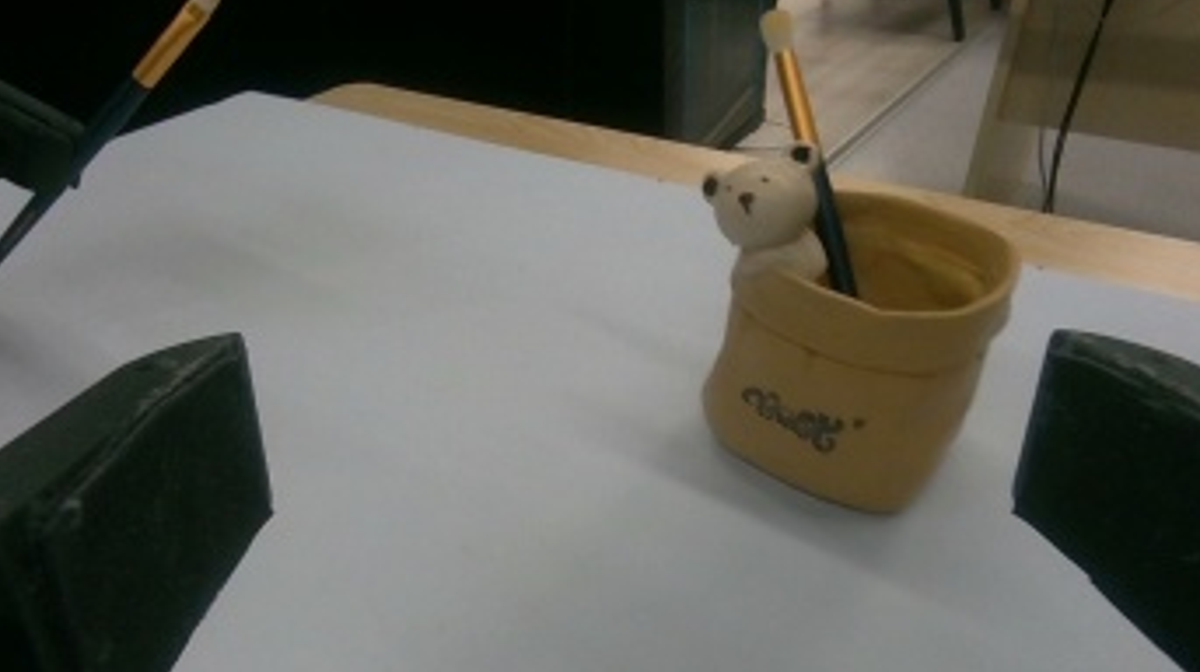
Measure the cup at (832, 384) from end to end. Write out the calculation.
Actual size ≈ 9.8 cm
Edge pixels: (790, 486), (910, 202)
Size in the image = √((910 − 790)² + (486 − 202)²) = 308 px
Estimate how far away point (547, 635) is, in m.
0.214
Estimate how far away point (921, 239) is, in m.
0.240
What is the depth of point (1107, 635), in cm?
20.1
